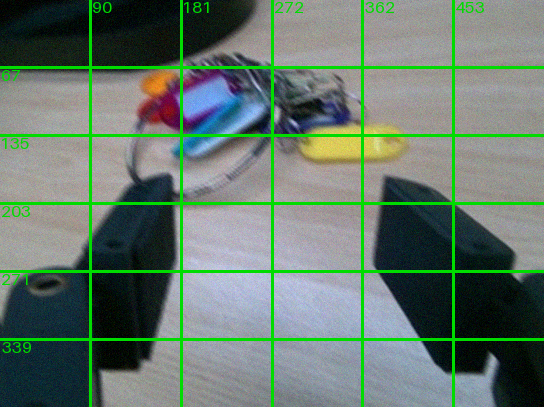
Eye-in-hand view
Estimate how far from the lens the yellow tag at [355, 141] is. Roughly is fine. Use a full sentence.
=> Seen from the camera, the yellow tag at [355, 141] lies at a depth of 0.20 m.
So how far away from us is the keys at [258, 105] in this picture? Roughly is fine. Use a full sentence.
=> Measured from the camera, the keys at [258, 105] is 0.22 m away.
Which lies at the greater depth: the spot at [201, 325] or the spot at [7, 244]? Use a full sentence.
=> Comparing the spot at [7, 244] and the spot at [201, 325], the more distant object is the spot at [7, 244].
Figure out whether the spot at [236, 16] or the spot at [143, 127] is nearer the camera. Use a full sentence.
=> Between the spot at [143, 127] and the spot at [236, 16], the one that comes first in depth is the spot at [143, 127].
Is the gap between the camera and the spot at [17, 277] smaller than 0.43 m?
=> yes
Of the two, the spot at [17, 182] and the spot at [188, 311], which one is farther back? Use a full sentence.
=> Between the spot at [17, 182] and the spot at [188, 311], the one lying at greater depth is the spot at [17, 182].
